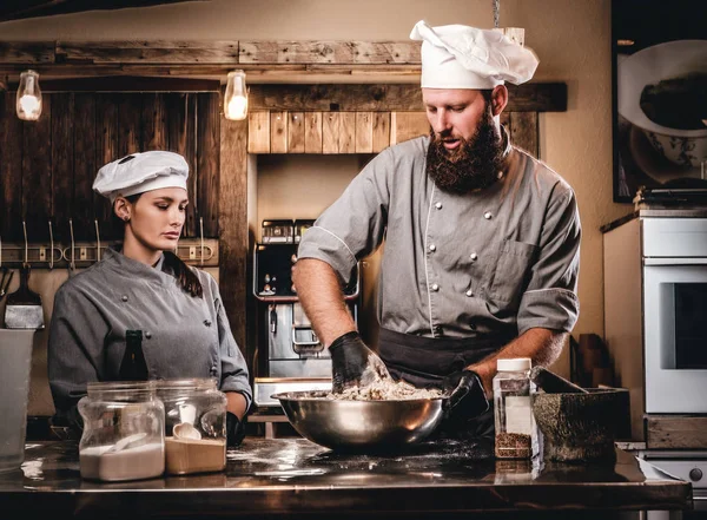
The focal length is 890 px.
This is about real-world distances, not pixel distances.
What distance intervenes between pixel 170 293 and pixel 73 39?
9.15 feet

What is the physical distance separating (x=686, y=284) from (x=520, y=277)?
2014 millimetres

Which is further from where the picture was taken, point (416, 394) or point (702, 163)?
point (702, 163)

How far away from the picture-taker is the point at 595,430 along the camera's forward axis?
1665 millimetres

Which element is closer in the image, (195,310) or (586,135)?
(195,310)

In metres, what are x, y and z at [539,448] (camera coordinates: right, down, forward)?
(0.37, 0.38, 1.78)

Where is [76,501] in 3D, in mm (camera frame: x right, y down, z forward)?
(-436, 379, 1394)

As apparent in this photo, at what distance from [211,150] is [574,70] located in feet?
6.75

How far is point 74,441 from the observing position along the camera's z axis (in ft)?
7.01

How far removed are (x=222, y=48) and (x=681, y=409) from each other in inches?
114

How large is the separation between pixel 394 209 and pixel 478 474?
42.9 inches

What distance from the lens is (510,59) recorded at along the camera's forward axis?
234 centimetres

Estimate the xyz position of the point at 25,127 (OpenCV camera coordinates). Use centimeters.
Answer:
(-181, -73, 489)

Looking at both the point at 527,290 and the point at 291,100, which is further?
the point at 291,100

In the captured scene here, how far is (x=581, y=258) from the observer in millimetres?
4816

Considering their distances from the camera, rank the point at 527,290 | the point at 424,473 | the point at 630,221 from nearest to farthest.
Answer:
1. the point at 424,473
2. the point at 527,290
3. the point at 630,221

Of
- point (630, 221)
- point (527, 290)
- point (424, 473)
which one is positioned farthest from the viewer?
point (630, 221)

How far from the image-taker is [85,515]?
1.39m

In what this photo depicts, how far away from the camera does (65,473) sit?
5.28 ft

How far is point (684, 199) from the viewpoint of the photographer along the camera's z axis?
4.05 metres

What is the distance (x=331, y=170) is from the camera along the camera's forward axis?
5.25m

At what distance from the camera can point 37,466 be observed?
170cm

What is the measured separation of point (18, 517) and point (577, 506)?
89 centimetres
